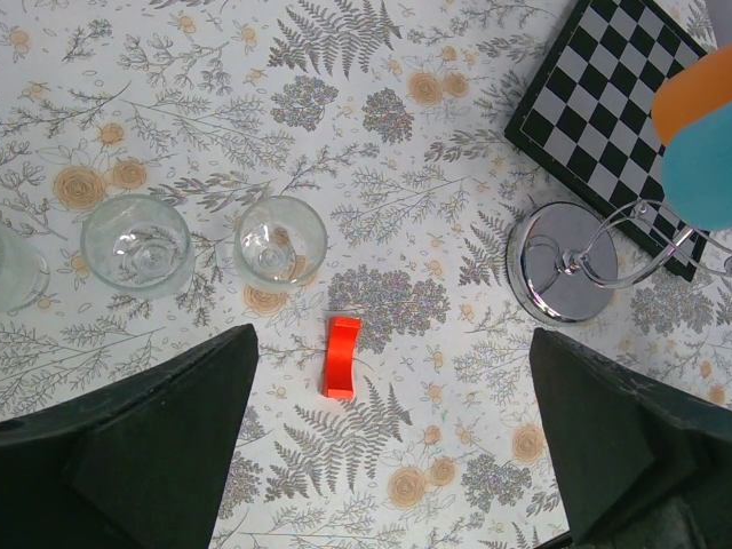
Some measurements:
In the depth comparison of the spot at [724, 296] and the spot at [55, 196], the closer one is the spot at [55, 196].
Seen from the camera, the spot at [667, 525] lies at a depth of 0.072 meters.
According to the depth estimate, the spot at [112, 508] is 0.079 meters from the camera.
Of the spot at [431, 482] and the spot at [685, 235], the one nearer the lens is the spot at [685, 235].
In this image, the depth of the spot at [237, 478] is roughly 0.446 meters.
